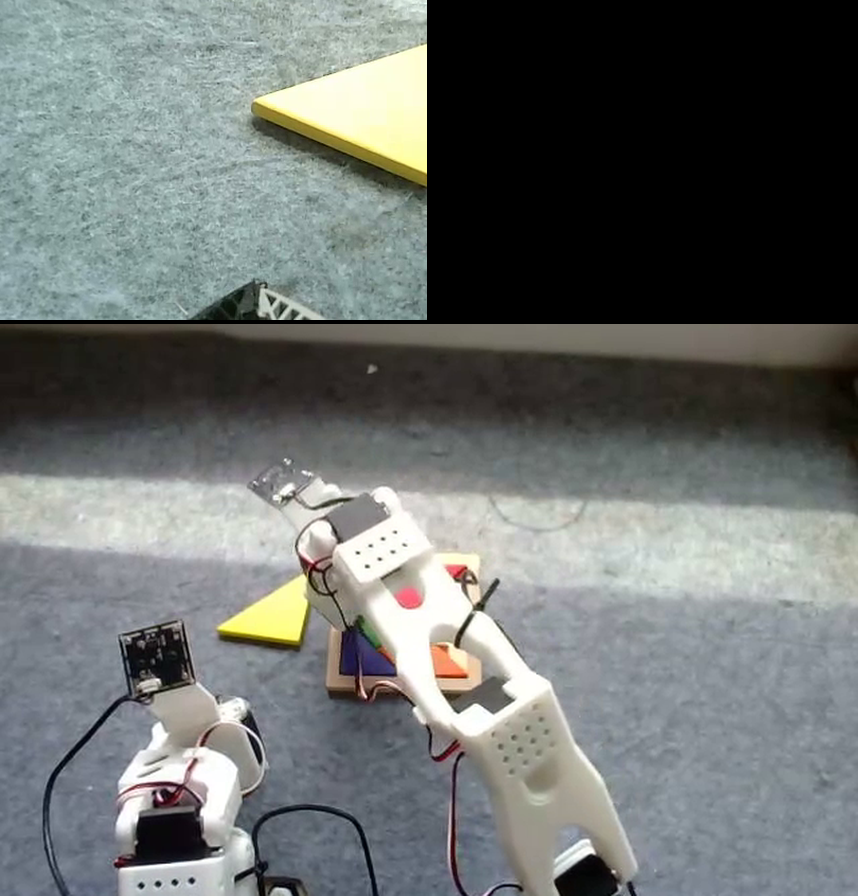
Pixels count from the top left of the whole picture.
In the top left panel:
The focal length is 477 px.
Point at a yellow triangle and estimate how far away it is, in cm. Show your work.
Location: (391, 104)
Opposite edges: (366, 63), (403, 177)
Size in pixels = √((403 - 366)² + (177 - 63)²) = 120 px
Physical size ≈ 4.3 cm
Distance from the camera = focal length · physical size / size in pixels = 477 · 4.3 / 120 = 17.1 cm
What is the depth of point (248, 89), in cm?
17.2
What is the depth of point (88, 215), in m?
0.153
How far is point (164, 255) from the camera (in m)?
0.152
